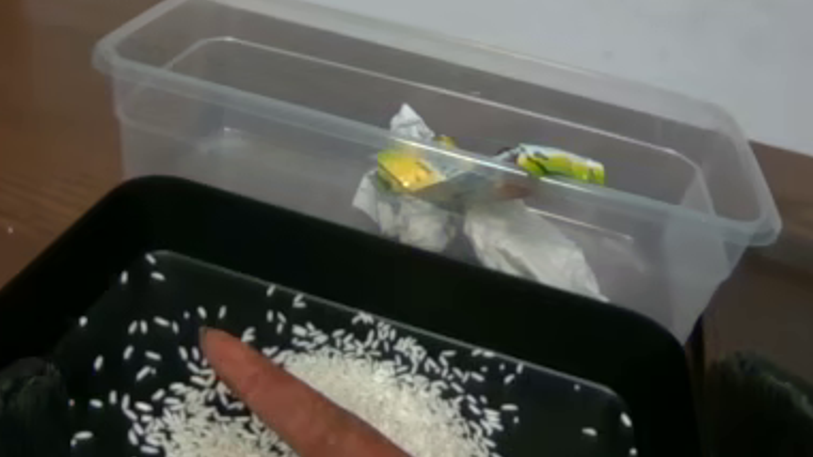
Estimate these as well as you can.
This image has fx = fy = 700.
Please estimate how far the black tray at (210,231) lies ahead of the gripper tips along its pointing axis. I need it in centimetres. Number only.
22.1
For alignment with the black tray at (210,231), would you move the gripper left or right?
left
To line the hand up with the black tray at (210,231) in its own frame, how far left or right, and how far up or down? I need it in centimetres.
8.6 to the left, then 11.9 down
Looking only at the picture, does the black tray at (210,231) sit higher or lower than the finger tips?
higher
